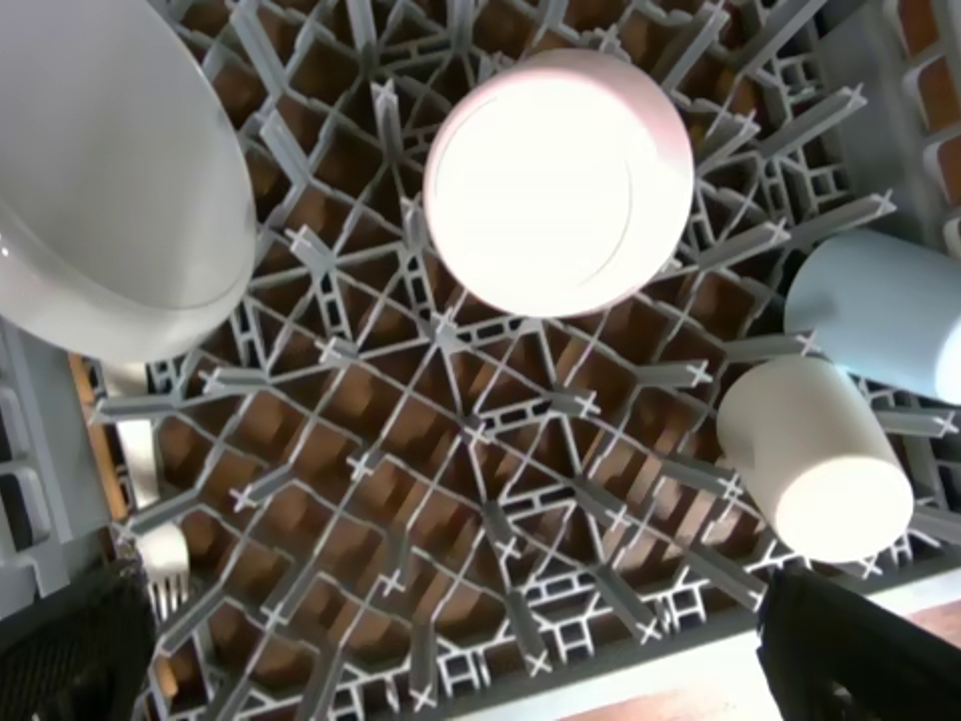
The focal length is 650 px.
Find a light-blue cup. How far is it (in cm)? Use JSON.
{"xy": [917, 317], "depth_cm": 29.3}
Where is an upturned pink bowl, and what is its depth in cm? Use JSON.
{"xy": [559, 181], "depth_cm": 25.7}
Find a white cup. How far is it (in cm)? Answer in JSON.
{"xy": [817, 461], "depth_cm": 27.8}
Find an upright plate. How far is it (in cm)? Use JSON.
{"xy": [25, 163], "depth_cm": 21.4}
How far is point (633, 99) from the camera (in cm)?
24.9
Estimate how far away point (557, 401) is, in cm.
35.4
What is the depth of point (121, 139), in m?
0.26
